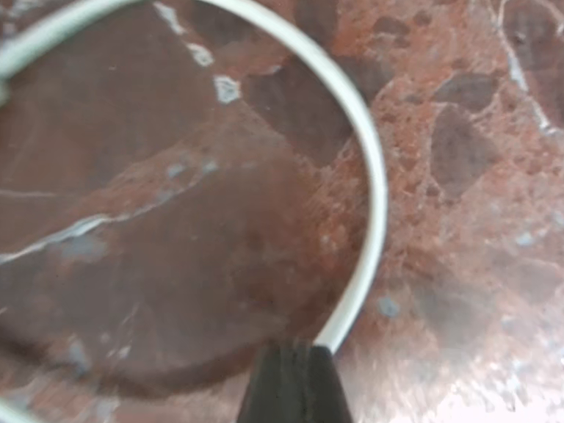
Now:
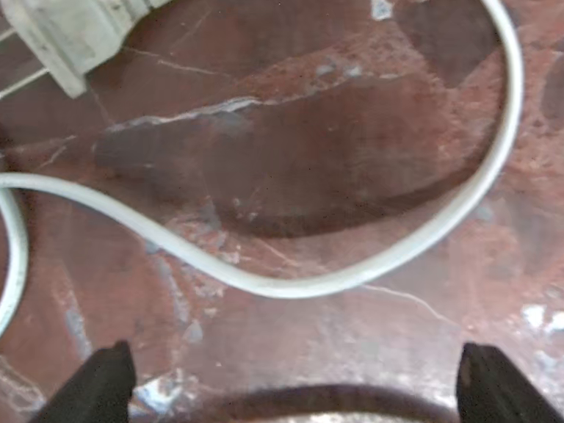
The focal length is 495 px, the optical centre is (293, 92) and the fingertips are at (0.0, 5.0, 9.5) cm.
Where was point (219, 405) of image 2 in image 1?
out of view
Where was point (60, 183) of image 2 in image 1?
out of view
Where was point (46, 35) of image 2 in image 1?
out of view
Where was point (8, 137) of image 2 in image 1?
out of view
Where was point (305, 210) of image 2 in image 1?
[184, 334]
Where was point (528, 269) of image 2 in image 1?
[454, 368]
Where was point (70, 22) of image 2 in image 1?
out of view
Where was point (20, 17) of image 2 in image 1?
out of view
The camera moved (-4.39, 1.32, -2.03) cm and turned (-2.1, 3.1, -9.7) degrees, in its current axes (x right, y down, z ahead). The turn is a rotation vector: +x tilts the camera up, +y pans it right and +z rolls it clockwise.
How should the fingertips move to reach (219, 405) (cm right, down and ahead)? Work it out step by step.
In image 1: out of view, so can't triangulate
Depth by eye ≈ 14.2 cm
Right of the camera ≈ -2.1 cm
Down from the camera ≈ 8.4 cm
Offset = (right, down, depth) - fingertips = (-2.1, 8.4, 14.2) - (0.0, 5.0, 9.5) = (-2.1, 3.4, 4.7) cm
Between the fingers? no
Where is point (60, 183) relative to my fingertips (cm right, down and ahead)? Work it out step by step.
In image 1: out of view, so can't triangulate
Depth by eye ≈ 13.4 cm
Right of the camera ≈ -6.3 cm
Down from the camera ≈ 2.3 cm
Offset = (right, down, depth) - fingertips = (-6.3, 2.3, 13.4) - (0.0, 5.0, 9.5) = (-6.3, -2.7, 3.9) cm
Between the fingers? no
